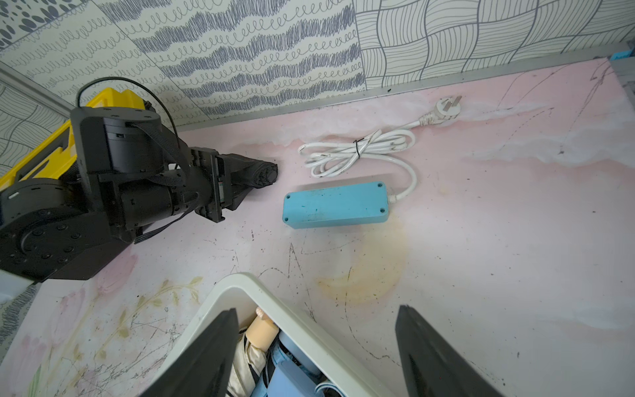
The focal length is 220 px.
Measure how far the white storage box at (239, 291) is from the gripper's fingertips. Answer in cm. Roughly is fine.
approx. 14 cm

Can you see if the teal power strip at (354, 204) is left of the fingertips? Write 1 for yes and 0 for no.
0

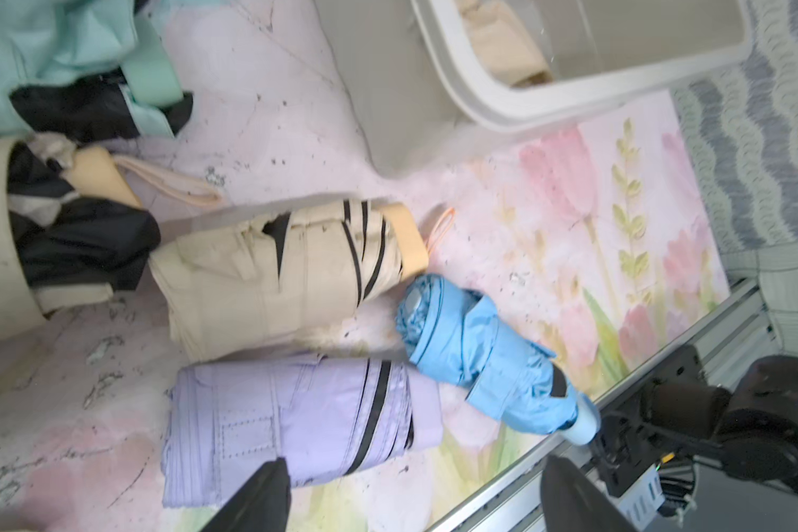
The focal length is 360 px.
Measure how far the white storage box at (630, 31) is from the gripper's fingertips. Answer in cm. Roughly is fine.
approx. 39 cm

